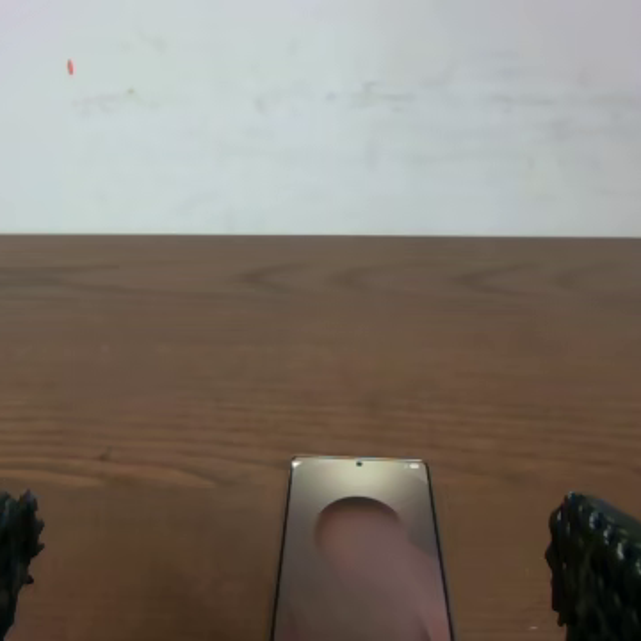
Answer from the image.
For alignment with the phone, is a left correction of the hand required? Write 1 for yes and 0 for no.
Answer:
0
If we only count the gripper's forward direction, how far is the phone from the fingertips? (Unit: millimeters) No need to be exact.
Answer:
108
